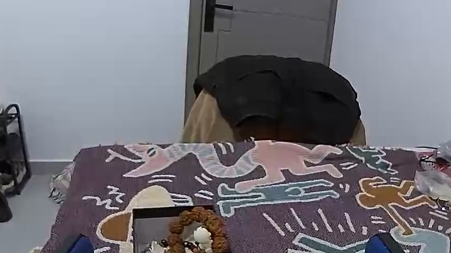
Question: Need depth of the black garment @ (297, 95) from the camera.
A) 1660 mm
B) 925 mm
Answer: B

